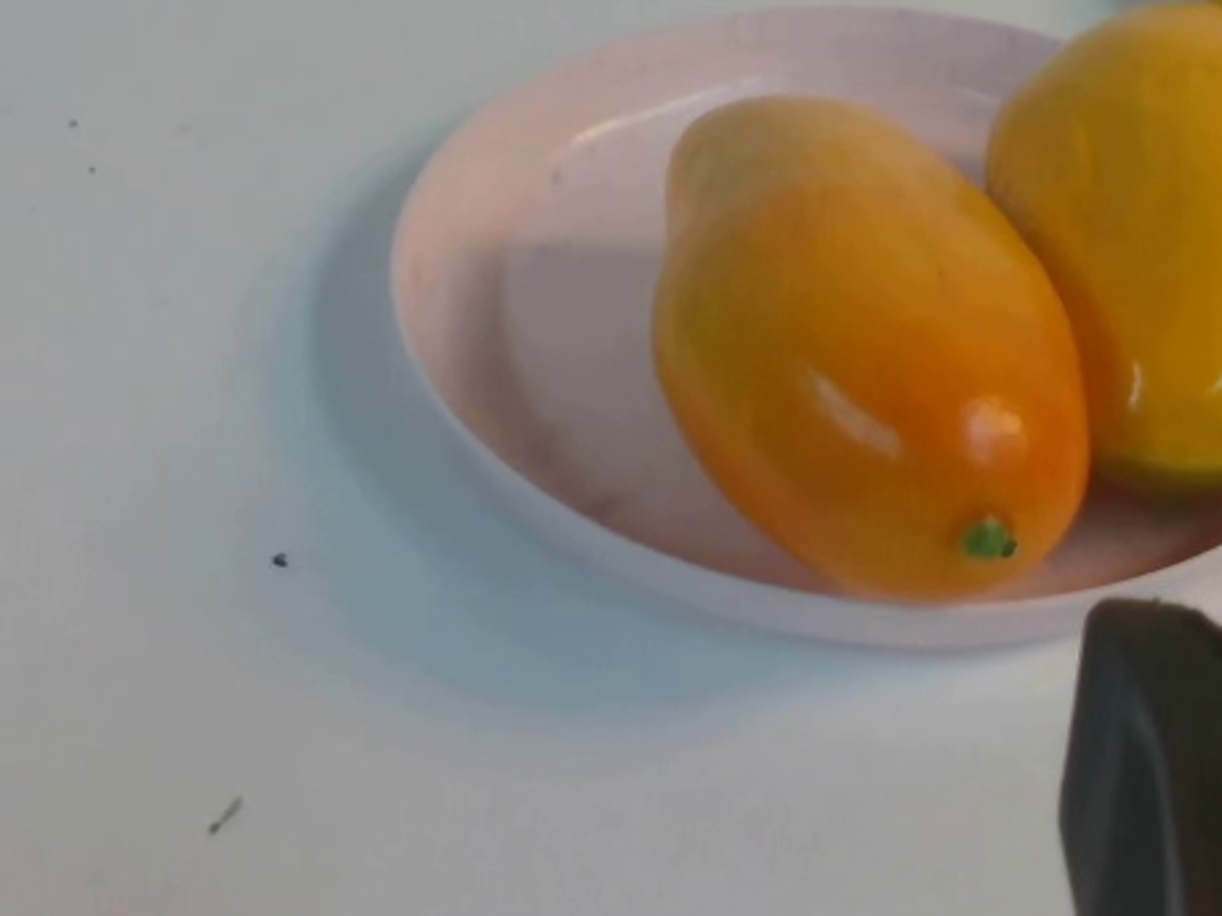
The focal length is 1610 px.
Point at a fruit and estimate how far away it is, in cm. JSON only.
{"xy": [866, 347], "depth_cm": 23.2}
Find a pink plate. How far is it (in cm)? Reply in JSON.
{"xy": [528, 238], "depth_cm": 34.2}
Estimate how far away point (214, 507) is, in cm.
29.0
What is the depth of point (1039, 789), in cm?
24.6
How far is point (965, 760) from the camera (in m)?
0.25
